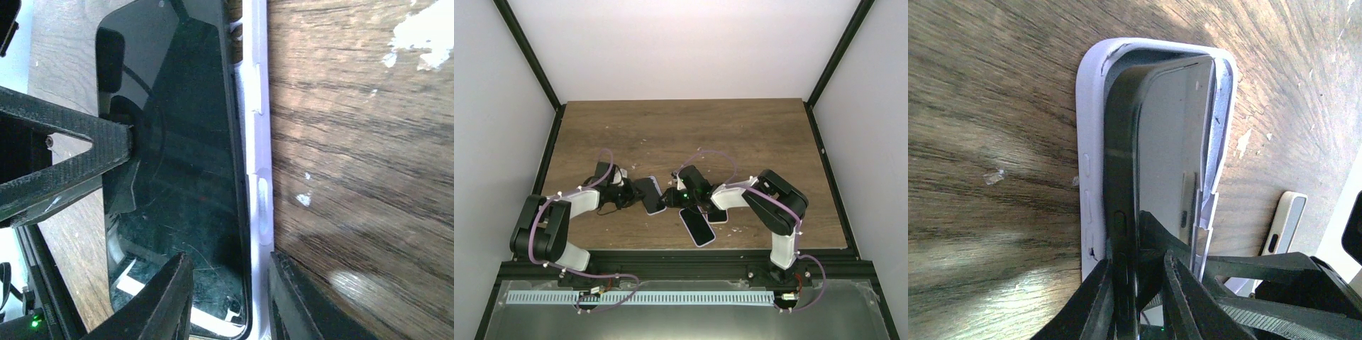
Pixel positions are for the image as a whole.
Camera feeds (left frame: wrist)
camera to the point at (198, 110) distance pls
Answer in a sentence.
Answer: The point at (198, 110) sits about 4.4in away.
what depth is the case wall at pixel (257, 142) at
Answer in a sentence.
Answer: It's roughly 3.9in from the lens.
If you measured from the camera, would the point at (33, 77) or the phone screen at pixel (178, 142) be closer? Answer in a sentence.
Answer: It looks like the phone screen at pixel (178, 142) is nearer.
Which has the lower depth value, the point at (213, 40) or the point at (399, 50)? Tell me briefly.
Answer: Going with the point at (399, 50).
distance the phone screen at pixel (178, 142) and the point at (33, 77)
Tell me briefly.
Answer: approx 15.3in
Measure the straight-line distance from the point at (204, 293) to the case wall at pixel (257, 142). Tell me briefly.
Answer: Looks like 2.5in.
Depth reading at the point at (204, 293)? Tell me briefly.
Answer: 4.4in or so.
